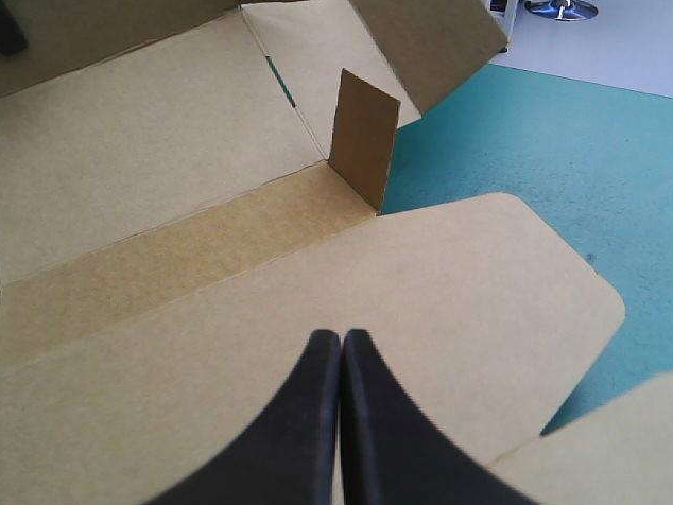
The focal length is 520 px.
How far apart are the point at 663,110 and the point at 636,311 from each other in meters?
0.358

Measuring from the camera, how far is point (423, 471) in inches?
2.72

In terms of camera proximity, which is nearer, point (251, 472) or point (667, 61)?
point (251, 472)

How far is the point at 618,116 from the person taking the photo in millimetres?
609

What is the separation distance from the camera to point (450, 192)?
489mm

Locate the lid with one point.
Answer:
(420,307)

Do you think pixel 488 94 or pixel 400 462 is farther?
pixel 488 94

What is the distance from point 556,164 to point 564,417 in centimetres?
29.0

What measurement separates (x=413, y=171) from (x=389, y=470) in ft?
1.518

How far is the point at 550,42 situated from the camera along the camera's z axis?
2.465 meters

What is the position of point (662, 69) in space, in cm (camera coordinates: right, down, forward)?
(140.6, -79.0, 225.1)

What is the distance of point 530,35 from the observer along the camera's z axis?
8.308ft

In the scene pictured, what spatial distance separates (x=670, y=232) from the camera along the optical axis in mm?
453

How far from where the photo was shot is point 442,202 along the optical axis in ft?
1.571

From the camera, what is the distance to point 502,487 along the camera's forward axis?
2.60 inches

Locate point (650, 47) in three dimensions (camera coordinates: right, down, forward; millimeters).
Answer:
(1458, -957, 2426)

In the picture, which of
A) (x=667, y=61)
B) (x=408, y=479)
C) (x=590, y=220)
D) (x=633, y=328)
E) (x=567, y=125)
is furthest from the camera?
(x=667, y=61)

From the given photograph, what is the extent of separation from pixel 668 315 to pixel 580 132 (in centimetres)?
26.6
